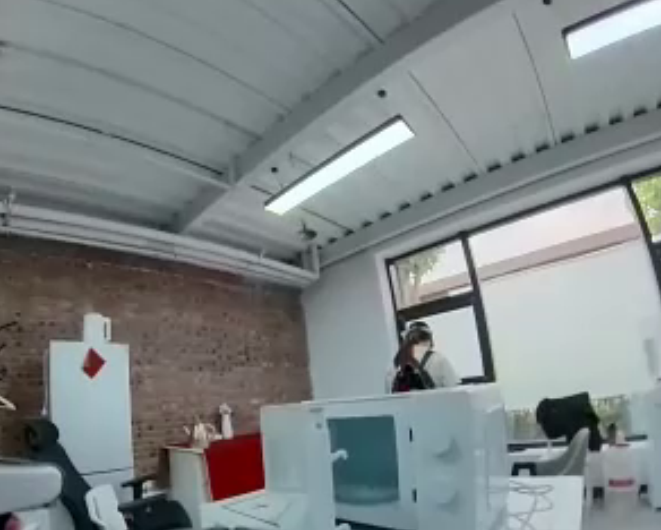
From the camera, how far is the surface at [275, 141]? 7.7 ft
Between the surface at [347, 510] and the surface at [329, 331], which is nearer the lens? the surface at [347, 510]
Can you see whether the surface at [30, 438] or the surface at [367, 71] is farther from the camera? the surface at [367, 71]
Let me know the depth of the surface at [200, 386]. 9.4 ft
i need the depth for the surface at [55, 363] 4.9 ft
